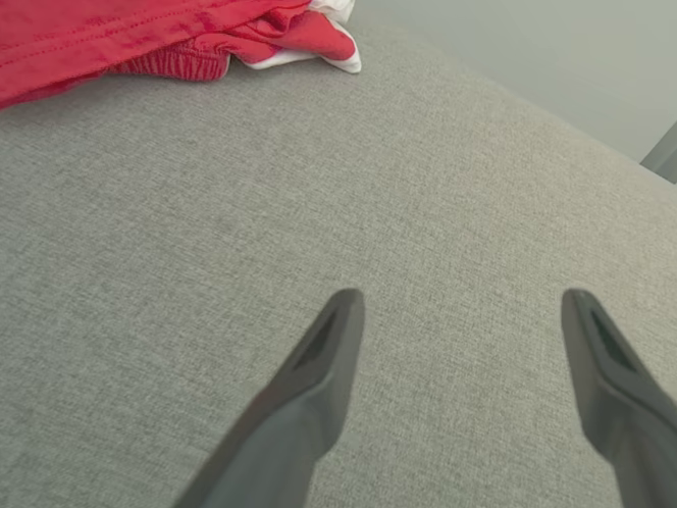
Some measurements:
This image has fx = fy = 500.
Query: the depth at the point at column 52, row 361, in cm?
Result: 18.2 centimeters
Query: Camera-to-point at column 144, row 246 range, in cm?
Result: 21.5 centimeters
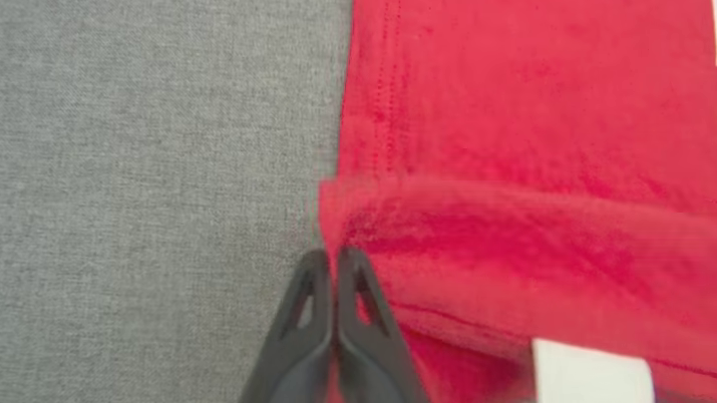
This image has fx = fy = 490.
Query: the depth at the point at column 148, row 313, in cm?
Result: 14.5 centimeters
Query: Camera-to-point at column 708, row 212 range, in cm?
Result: 18.3 centimeters
